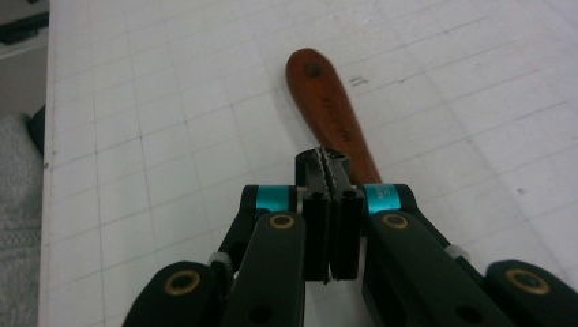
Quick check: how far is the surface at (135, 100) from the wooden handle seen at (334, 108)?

I get 10.7 cm.

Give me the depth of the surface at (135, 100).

The surface at (135, 100) sits about 15.9 cm away.

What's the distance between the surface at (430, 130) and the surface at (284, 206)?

8.9 cm

